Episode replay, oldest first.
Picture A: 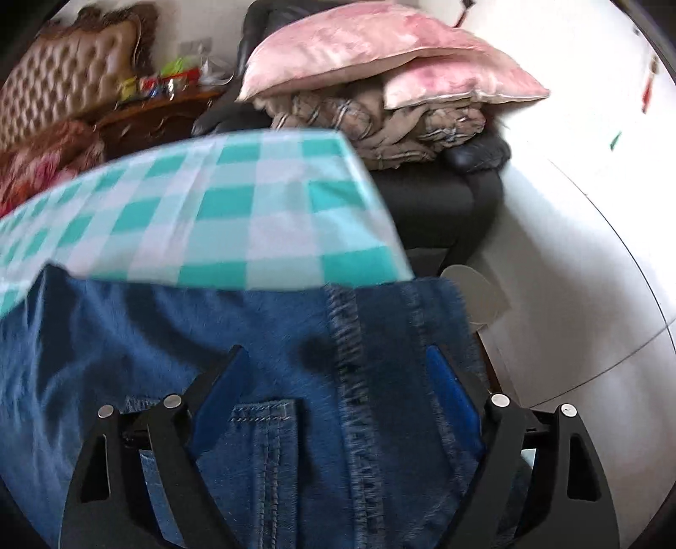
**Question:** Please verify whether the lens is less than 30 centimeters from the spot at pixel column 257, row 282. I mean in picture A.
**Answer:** yes

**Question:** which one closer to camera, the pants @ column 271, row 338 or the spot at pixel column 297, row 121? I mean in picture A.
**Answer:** the pants @ column 271, row 338

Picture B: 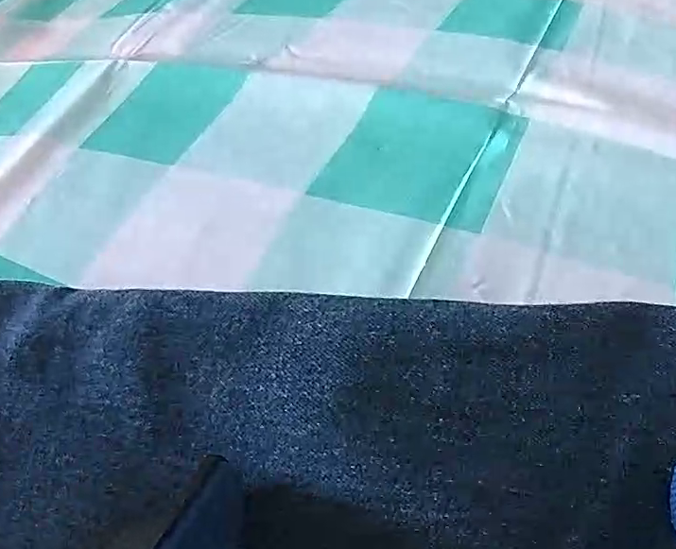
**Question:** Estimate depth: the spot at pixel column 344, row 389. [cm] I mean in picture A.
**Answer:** about 12.5 centimeters

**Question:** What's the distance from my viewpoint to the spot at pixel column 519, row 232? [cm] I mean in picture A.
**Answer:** about 65.5 centimeters

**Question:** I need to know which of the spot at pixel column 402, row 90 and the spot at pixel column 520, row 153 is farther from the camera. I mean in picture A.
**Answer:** the spot at pixel column 520, row 153

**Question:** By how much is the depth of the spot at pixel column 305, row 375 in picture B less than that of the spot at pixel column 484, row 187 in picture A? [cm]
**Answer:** 51.5 centimeters

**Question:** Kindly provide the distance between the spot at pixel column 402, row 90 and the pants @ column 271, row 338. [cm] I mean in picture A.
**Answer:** about 60.9 centimeters

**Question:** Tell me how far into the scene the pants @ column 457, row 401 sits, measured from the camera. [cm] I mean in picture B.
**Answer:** about 11.6 centimeters

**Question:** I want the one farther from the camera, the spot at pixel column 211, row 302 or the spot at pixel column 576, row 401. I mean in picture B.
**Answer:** the spot at pixel column 211, row 302

